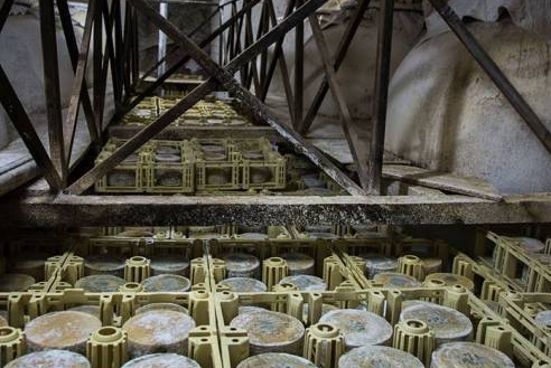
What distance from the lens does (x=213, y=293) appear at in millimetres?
2363

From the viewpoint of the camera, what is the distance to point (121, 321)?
7.32 ft

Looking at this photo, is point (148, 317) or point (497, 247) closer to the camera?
point (148, 317)

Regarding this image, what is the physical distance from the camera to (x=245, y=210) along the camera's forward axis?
300 cm

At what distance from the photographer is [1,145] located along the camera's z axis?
4.46 meters

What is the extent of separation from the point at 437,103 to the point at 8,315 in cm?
312

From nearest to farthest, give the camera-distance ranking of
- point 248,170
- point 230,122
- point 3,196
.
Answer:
point 3,196
point 248,170
point 230,122

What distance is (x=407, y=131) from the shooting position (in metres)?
4.41

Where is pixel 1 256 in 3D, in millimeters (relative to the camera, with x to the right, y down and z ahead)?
(-1321, 349, 2729)

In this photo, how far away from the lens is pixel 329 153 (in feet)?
14.4

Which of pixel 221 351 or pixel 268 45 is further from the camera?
pixel 268 45

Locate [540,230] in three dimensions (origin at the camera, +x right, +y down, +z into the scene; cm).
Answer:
(168, 30, 356)

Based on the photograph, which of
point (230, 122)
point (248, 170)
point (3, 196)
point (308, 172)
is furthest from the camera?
point (230, 122)

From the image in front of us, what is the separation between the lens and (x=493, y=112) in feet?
12.4

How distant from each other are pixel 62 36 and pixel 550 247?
7.14 metres

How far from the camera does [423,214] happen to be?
3.13 metres

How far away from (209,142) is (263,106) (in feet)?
4.55

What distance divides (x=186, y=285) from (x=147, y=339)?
0.55m

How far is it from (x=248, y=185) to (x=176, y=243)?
874mm

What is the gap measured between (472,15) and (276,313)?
2987 mm

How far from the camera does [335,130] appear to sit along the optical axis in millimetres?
5837

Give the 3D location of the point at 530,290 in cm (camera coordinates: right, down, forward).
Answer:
(128, 53, 284)

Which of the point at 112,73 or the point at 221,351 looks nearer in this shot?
the point at 221,351
